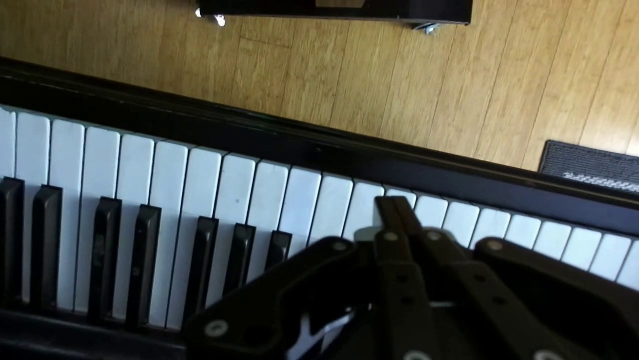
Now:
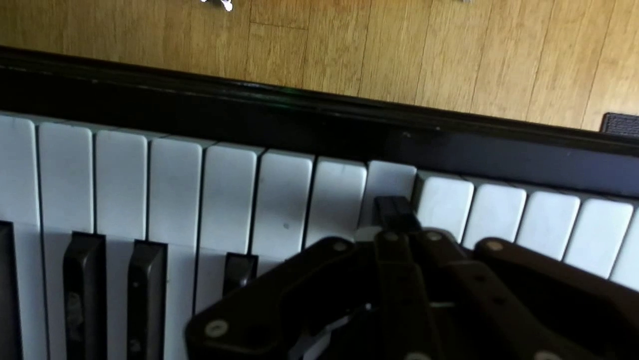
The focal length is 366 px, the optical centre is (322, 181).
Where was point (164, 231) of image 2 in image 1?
[160, 200]
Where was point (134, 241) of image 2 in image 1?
[140, 205]
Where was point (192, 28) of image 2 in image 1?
[187, 38]
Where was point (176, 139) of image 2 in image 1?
[172, 143]
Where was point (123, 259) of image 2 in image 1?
[132, 215]
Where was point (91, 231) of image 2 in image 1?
[112, 197]
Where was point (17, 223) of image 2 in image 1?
[65, 189]
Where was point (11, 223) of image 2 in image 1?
[61, 188]
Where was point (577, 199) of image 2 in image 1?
[414, 195]
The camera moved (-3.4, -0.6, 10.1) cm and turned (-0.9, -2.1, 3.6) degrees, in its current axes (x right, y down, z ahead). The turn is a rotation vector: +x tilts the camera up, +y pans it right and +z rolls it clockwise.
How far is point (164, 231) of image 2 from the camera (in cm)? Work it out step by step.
Same point in image 1: (160, 200)
Lens distortion: small
Corrected for the turn = (160, 200) rotated by (0.9, 2.1, -3.6) degrees = (177, 204)
Parallax in y = 204 - 231 = -27 px
Pixels from centre = 204 - 181 = 23 px
Depth = (focal length × move down - pixels from centre × move ahead) / parallax = (366 × (-0.6) - 23 × 10.1) / (-27) = (-219.6 - 232.3) / (-27) = -451.9 / (-27) = 16.7 cm
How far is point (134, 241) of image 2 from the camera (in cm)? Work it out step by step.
Same point in image 1: (140, 205)
Lens distortion: small
Corrected for the turn = (140, 205) rotated by (0.9, 2.1, -3.6) degrees = (158, 210)
Parallax in y = 210 - 241 = -31 px
Pixels from centre = 210 - 181 = 29 px
Depth = (focal length × move down - pixels from centre × move ahead) / parallax = (366 × (-0.6) - 29 × 10.1) / (-31) = (-219.6 - 292.9) / (-31) = -512.5 / (-31) = 16.5 cm
